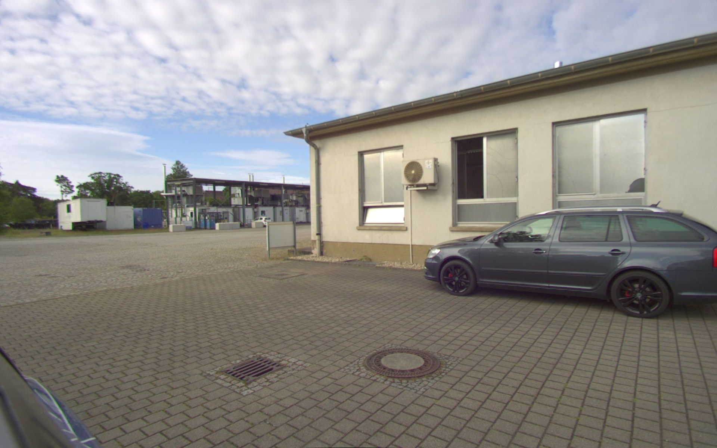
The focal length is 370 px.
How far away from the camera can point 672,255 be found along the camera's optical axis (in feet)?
15.7

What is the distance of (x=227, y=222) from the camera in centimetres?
5760

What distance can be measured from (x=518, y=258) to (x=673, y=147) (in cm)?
388

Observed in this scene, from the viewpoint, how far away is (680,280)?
15.5 feet

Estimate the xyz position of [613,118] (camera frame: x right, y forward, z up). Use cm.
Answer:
(526, 752, 205)

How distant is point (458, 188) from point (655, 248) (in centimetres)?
505

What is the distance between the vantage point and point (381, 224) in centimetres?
1114

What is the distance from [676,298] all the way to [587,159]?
3853 mm

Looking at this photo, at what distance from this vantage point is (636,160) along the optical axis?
7270mm

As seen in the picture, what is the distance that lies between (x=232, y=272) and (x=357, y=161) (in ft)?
15.9

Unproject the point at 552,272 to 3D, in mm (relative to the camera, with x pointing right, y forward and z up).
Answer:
(2988, 5587, -722)

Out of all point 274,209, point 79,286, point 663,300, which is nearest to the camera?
point 663,300

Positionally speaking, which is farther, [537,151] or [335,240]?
[335,240]

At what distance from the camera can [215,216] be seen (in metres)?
53.9

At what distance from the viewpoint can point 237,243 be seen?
75.2 feet

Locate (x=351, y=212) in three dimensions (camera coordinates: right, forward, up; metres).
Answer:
(-0.05, 11.62, 0.29)

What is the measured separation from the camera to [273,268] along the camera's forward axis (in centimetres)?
1056

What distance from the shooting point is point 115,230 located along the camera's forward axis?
4563 centimetres

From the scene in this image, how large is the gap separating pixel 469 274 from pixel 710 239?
3050 millimetres

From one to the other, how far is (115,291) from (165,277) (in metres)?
1.70

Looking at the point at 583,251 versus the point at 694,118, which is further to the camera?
the point at 694,118

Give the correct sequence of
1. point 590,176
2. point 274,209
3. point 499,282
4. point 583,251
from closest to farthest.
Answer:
point 583,251 → point 499,282 → point 590,176 → point 274,209

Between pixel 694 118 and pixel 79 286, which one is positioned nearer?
pixel 694 118
